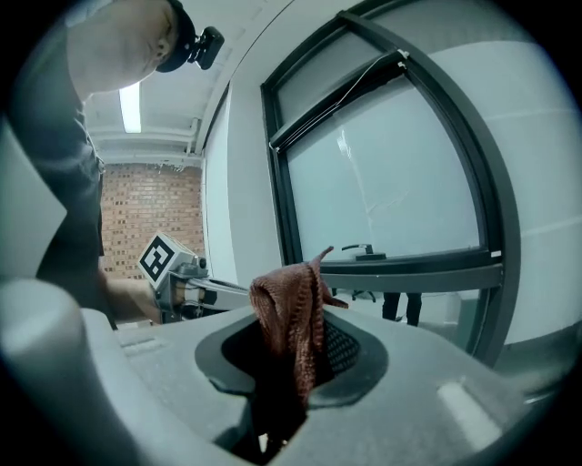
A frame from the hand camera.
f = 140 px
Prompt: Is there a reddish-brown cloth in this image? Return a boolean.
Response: true

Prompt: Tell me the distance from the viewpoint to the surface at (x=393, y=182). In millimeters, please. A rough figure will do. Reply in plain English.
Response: About 433 mm from the camera.

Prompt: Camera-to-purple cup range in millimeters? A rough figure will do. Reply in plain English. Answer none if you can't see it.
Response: none

